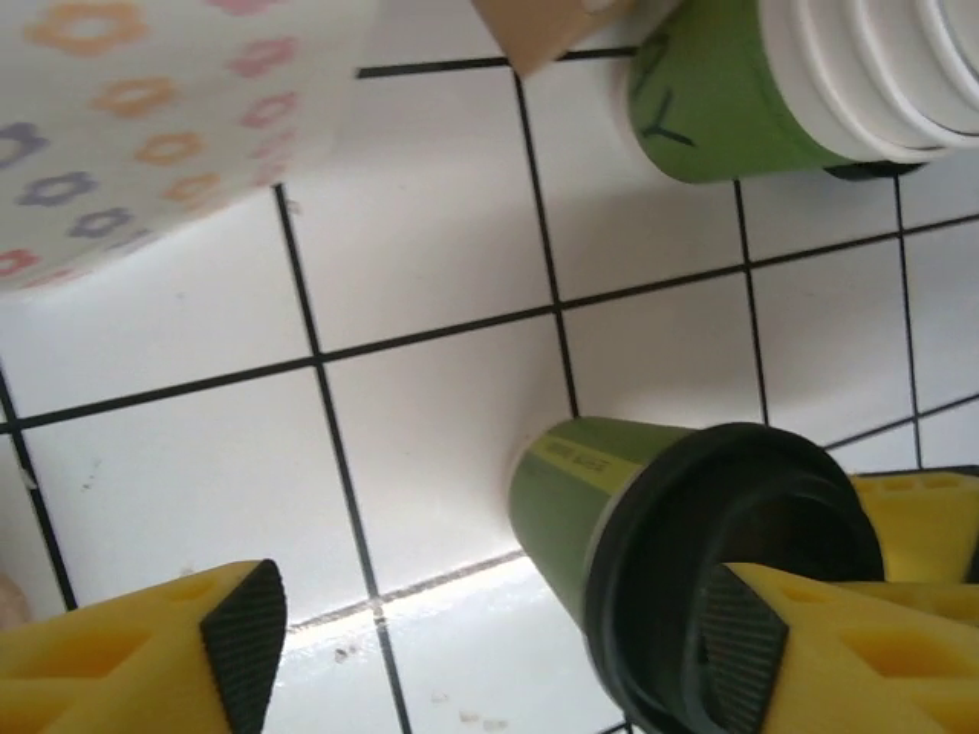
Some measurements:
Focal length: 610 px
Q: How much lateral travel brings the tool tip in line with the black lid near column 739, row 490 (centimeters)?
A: Right 6.0 cm
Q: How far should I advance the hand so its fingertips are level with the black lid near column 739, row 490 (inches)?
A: 2.0 in
